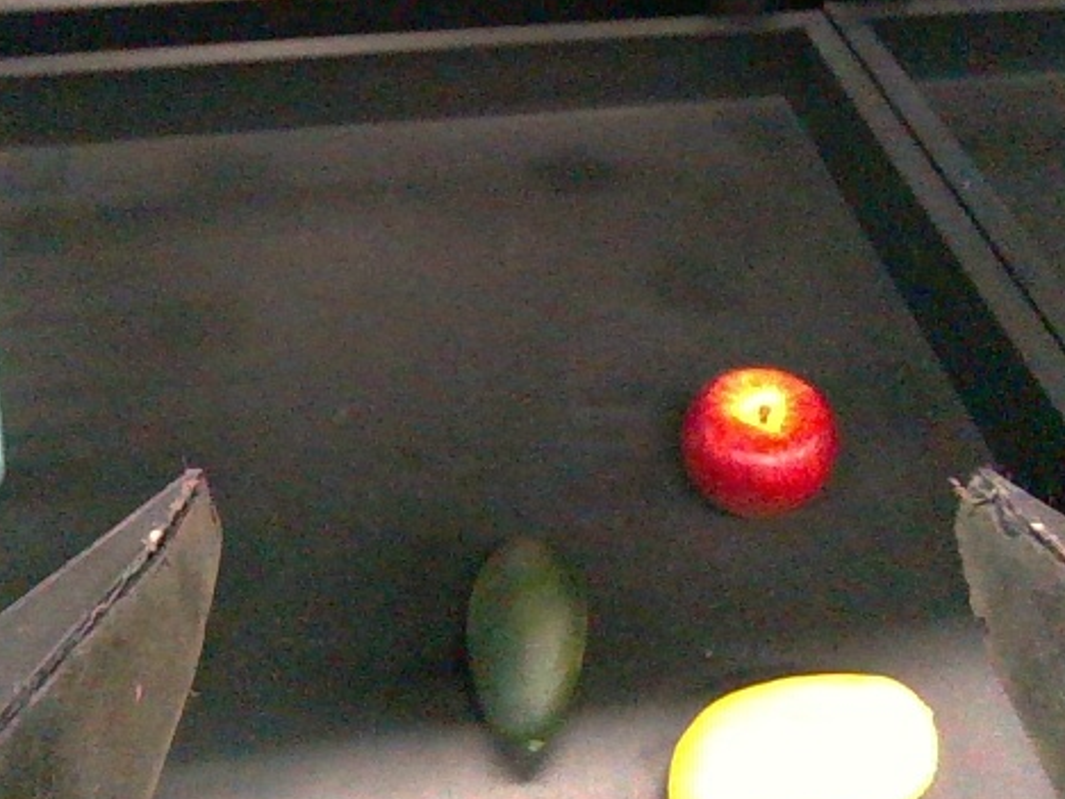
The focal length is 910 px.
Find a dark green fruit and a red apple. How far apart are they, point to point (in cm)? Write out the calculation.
Dark green fruit: at (529, 643), depth ≈ 40.8 cm
Red apple: at (761, 442), depth ≈ 47.1 cm
Offset in the image plane ≈ 14.7 cm
Depth offset = 47.1 − 40.8 = 6.3 cm
Distance = √(offset in the image plane² + depth offset²) = √(14.7² + 6.3²) = 16.0 cm
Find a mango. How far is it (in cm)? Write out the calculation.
Location: (806, 750)
Edges: (674, 748), (938, 748)
Apparent span = 938 − 674 = 264 px
Physical span ≈ 11.3 cm
Distance = focal length × physical span / apparent span = 910 × 11.3 / 264 = 39.0 cm
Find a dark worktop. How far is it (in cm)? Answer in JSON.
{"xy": [406, 306], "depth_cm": 61.3}
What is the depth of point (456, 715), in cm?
42.6
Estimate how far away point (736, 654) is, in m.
0.45
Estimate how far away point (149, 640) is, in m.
0.08
